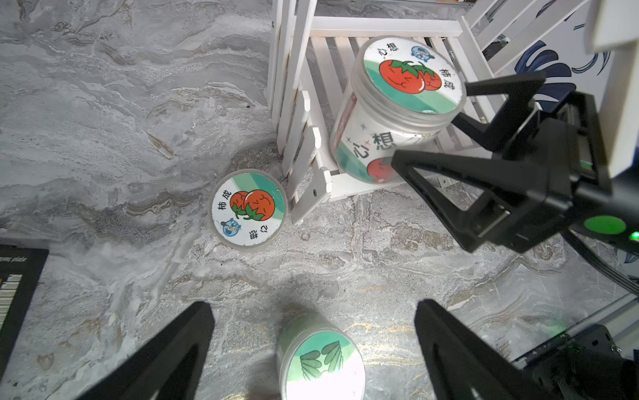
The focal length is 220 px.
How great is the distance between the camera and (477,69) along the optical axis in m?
0.318

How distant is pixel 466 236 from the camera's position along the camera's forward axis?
16.4 centimetres

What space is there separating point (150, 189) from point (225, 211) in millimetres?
146

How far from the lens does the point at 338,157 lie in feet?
0.706

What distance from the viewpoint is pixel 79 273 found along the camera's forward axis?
0.258 metres

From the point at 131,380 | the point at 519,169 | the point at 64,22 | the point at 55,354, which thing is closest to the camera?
the point at 131,380

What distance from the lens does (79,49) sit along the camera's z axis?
0.333 m

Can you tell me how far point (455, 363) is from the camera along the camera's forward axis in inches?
3.10

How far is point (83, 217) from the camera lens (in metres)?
0.274

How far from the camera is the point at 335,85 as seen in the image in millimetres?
256

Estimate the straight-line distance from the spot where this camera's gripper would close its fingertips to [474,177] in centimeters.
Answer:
13.2

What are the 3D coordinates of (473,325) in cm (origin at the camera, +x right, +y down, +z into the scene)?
(24.9, 20.2, 34.9)

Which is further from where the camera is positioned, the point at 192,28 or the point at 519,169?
the point at 192,28

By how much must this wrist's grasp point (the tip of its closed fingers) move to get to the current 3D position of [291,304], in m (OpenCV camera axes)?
(-0.032, 0.096, 0.205)

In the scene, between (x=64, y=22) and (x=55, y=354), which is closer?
(x=55, y=354)

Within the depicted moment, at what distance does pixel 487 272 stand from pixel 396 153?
13.79 inches

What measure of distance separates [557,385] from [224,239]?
1.718 feet

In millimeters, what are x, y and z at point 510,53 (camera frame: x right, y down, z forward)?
(255, -163, 289)

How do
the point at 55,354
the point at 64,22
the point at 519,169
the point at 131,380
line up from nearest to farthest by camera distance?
the point at 131,380 < the point at 519,169 < the point at 55,354 < the point at 64,22

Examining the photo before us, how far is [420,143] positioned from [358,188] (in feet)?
0.209

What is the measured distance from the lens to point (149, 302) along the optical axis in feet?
0.869

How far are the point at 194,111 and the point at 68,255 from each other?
0.743 ft

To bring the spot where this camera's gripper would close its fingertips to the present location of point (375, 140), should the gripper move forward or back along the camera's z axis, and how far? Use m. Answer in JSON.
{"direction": "forward", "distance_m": 0.084}

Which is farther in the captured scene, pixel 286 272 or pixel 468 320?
pixel 468 320

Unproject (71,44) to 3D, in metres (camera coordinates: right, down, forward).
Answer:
(-0.364, -0.199, 0.332)

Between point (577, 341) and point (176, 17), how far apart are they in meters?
0.851

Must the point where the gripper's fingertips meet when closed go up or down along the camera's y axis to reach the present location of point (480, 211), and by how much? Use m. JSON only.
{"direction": "up", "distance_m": 0.035}
